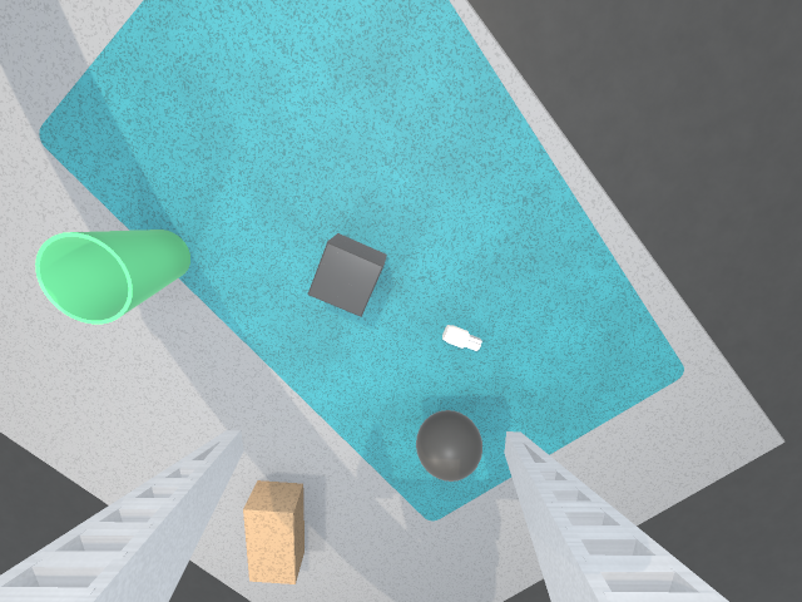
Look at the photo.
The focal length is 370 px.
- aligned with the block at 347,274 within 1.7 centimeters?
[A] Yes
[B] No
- B
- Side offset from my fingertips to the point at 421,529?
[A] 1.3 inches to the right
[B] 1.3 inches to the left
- A
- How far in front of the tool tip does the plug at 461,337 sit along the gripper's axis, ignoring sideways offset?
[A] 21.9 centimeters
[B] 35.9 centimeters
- A
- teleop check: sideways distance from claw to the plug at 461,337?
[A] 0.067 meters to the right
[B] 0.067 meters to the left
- A
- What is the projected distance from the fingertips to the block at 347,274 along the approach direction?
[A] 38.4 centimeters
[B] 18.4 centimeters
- B
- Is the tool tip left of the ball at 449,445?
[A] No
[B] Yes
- B
